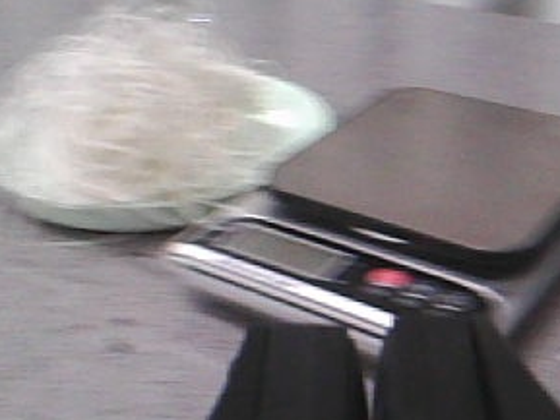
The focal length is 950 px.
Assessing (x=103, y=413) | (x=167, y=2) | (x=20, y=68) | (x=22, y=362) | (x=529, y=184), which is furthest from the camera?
(x=167, y=2)

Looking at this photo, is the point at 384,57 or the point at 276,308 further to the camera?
the point at 384,57

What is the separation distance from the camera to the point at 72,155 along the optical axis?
0.45m

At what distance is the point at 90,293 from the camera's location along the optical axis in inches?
17.15

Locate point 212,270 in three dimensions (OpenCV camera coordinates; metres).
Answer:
(-0.029, 0.025, 0.411)

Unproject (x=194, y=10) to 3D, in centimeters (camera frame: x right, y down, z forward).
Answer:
(-7.3, -17.0, 80.6)

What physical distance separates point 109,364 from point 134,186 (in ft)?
0.31

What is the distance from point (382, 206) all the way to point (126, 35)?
0.18 m

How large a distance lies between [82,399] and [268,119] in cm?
24.5

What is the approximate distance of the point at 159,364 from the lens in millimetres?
390

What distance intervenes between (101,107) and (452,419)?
382 mm

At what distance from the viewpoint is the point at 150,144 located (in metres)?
0.45

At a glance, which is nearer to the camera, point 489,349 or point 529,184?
point 489,349

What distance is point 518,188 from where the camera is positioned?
1.415ft

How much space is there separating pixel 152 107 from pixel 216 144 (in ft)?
0.12

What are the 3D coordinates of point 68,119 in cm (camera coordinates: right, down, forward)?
(-9.9, -4.3, 45.5)

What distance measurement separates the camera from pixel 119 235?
0.48 metres

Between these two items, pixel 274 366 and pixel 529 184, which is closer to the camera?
pixel 274 366

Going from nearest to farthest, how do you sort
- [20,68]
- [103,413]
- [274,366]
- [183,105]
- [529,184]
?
[274,366], [103,413], [529,184], [183,105], [20,68]

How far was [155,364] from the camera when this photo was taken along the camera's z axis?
1.280 feet

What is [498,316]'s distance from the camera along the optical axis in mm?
373

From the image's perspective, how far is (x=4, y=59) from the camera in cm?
71.1
